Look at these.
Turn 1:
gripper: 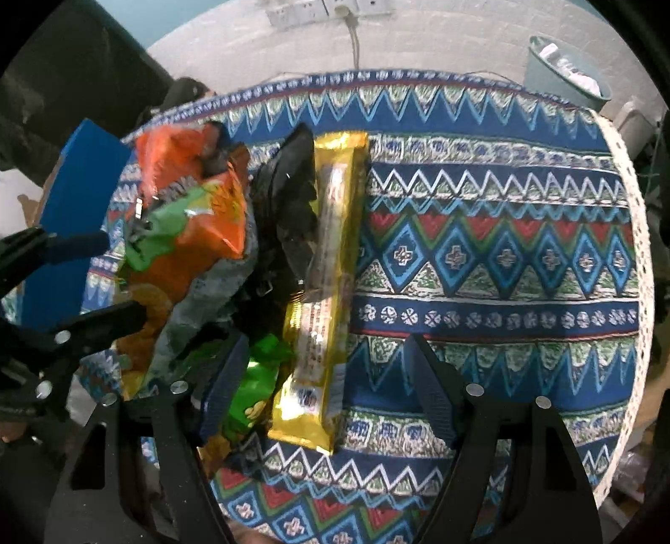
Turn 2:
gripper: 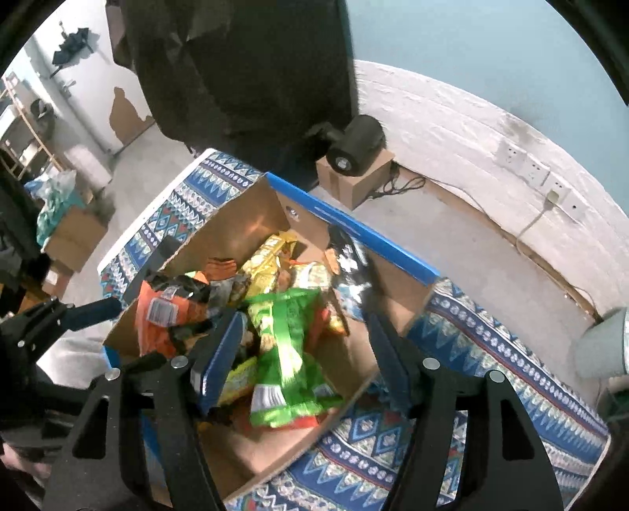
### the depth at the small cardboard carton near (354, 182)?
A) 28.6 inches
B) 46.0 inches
A

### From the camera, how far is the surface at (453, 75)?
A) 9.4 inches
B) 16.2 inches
B

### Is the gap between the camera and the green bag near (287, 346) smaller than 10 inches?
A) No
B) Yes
B

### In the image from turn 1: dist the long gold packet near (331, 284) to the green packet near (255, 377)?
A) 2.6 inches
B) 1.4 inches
A

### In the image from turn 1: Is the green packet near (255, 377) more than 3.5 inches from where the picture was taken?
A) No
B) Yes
B

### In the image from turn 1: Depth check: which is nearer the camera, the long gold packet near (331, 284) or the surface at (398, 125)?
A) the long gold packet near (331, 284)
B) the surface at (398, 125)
A

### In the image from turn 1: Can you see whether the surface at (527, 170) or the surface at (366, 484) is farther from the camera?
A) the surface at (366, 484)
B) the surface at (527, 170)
B

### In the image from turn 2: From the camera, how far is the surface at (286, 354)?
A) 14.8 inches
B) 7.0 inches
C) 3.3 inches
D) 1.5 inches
B

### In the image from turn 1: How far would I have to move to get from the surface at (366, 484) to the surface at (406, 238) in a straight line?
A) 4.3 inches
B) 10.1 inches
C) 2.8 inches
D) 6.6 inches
D

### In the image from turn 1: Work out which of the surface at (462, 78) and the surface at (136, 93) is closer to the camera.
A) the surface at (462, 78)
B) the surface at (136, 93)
A

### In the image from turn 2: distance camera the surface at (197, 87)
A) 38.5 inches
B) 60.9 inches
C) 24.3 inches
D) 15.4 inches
D

